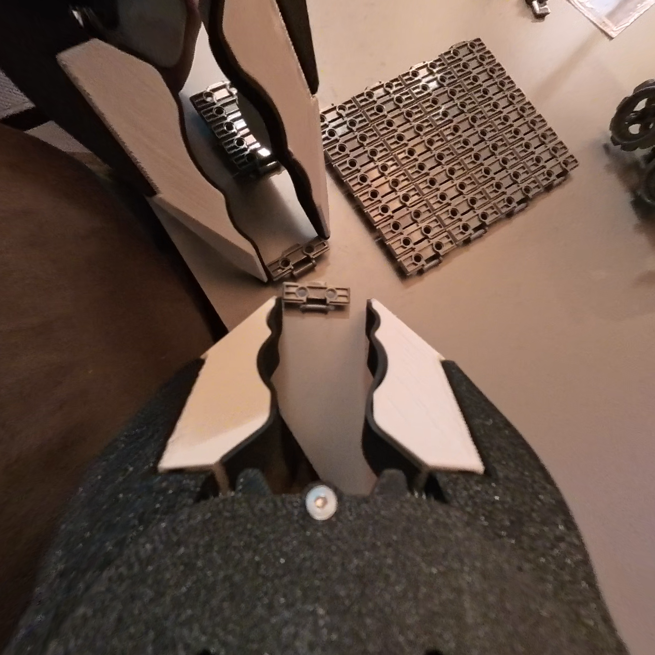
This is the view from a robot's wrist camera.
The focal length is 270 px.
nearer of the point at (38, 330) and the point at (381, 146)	point at (38, 330)
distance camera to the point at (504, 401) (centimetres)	16.2
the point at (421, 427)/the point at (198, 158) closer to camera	point at (421, 427)
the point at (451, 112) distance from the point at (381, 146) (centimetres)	5.9
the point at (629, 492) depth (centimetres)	15.9
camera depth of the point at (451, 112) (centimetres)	18.8
